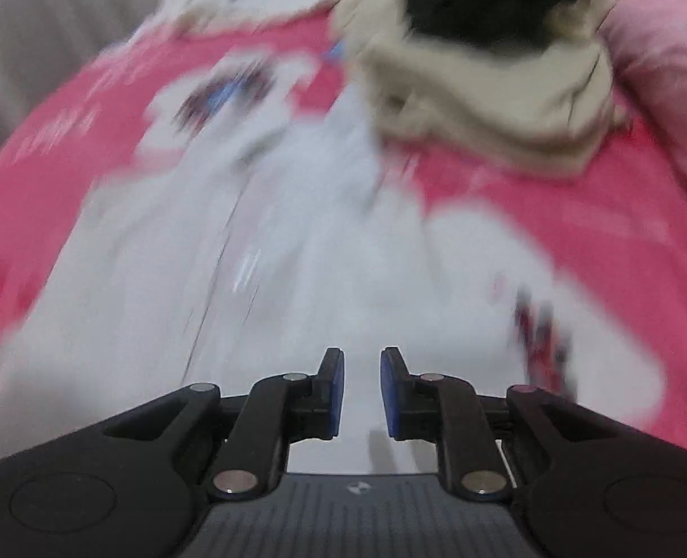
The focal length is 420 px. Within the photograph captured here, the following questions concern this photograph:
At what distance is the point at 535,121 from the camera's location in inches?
10.60

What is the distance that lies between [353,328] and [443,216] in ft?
0.322

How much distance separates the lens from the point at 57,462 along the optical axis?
2.11 inches

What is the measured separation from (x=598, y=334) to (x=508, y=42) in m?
0.272

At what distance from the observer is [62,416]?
23.0 cm

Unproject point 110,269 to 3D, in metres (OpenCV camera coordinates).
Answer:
(-0.188, -0.008, 0.304)

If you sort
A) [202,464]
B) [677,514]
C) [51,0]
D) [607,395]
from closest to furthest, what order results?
[677,514] → [202,464] → [607,395] → [51,0]

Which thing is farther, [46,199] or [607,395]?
[46,199]

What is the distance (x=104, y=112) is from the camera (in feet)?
1.645

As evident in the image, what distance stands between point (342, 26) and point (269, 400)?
1.764 ft

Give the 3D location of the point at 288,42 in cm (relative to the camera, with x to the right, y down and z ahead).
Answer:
(-7.6, -31.8, 50.2)

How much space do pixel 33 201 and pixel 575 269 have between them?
560 millimetres

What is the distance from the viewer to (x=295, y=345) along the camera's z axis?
0.768ft

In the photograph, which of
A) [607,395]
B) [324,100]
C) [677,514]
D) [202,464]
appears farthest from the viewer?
[324,100]

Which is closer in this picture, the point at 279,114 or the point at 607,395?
the point at 607,395

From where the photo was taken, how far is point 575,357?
0.646 feet

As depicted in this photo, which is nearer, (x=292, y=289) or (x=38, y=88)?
(x=292, y=289)

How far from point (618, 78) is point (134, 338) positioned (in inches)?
18.82

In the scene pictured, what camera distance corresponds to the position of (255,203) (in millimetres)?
313

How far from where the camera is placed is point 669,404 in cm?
16.6

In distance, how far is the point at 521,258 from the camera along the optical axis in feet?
0.788

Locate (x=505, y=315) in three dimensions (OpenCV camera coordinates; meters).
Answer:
(0.089, 0.020, 0.220)

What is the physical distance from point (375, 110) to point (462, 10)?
13.6 cm
